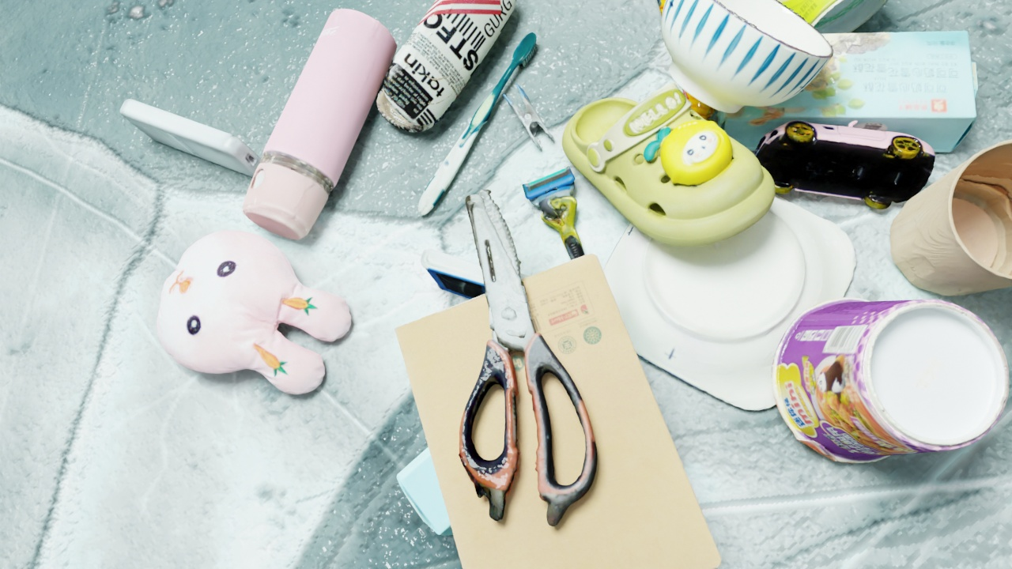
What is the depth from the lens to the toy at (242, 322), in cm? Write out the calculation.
Opposite edges: (162, 288), (326, 372)
Actual size across the view ≈ 15.0 cm
Size in the image = sqrt((326 - 162)^2 + (372 - 288)^2) = 184 px
Focal length ≈ 730 px
Depth = focal length * actual size / size in the image = 730 * 15.0 / 184 = 59.5 cm
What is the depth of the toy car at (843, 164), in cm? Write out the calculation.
Opposite edges: (755, 149), (929, 178)
Actual size across the view ≈ 12.8 cm
Size in the image = sqrt((929 - 755)^2 + (178 - 149)^2) = 176 px
Depth = focal length * actual size / size in the image = 730 * 12.8 / 176 = 53.1 cm
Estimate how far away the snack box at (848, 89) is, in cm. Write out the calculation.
Opposite edges: (725, 115), (976, 114)
Actual size across the view ≈ 19.0 cm
Size in the image = sqrt((976 - 725)^2 + (115 - 114)^2) = 251 px
Depth = focal length * actual size / size in the image = 730 * 19.0 / 251 = 55.3 cm
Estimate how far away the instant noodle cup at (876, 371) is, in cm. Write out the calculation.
Opposite edges: (773, 380), (1008, 380)
Actual size across the view ≈ 14.4 cm
Size in the image = 1008 - 773 = 235 px
Depth = focal length * actual size / size in the image = 730 * 14.4 / 235 = 44.7 cm
